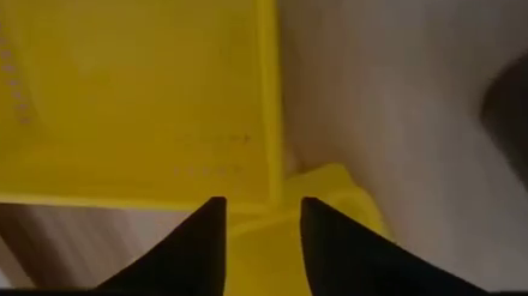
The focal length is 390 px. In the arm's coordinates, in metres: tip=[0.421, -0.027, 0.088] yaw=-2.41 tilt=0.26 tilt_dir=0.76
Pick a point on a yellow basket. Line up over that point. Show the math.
Yellow basket: at (78, 43)
Spot straight below the gripper: (304, 125)
Gap right in the picture ≈ -0.120 m
Gap up in the picture ≈ 0.038 m
Picture right, in the arm's axes = (cos(yaw), sin(yaw)) = (cos(-2.41), sin(-2.41)) = (-0.744, -0.668)
Picture up, in the arm's axes = (-sin(yaw), cos(yaw)) = (0.668, -0.744)
Move = gap right × picture right + gap up × picture up = -0.120 × (-0.744, -0.668) + 0.038 × (0.668, -0.744) = (0.115, 0.052) m
Target = tip + move = (0.421, -0.027) + (0.115, 0.052) = (0.536, 0.025) m
Distance to move = √(0.115² + 0.052²) = 0.126 m
Lined up before the move (within 0.02 m)? 0.126 ≥ 0.02, so no
